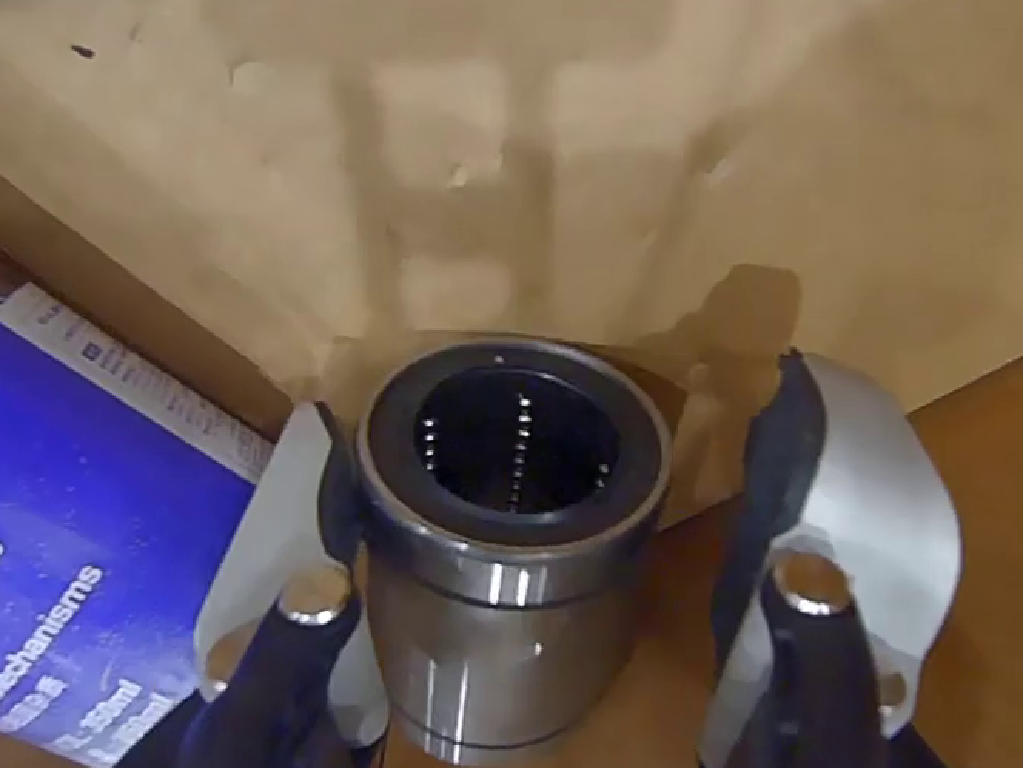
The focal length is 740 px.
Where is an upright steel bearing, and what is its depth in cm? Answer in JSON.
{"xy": [510, 549], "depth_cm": 9.7}
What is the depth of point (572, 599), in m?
0.10
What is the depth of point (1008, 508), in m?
0.12
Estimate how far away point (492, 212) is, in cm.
12.1
